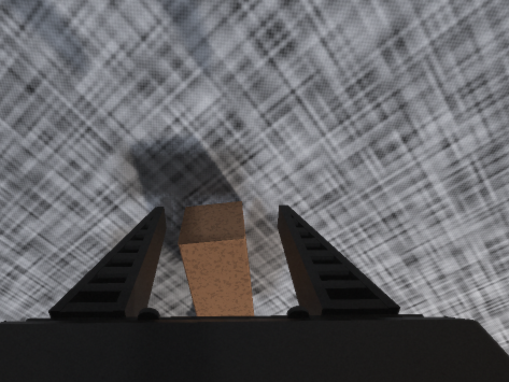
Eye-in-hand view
[request] how far forward must the claw go to be level with the box @ column 216, row 259
Reply in plain English.
[reply] Counting only the direction the gripper points, the box @ column 216, row 259 is ahead of the jaw tips by 1.2 cm.
[request] Using the camera on my hand, how far up or down is the box @ column 216, row 259 from where I point? Reply in plain English.
[reply] According to the wrist camera, the box @ column 216, row 259 sits relative to the claw's center line at 3.4 cm down.
[request] Guess how far the spot at column 461, row 9 is from the lens. Reply in plain English.
[reply] The camera sees the spot at column 461, row 9 at a depth of 13.2 cm.
[request] To have my jaws aim straight at the spot at column 461, row 9, which way in my camera view: up or down? Reply in plain English.
[reply] In the camera picture, the jaws need to travel toward the spot at column 461, row 9 by going up.
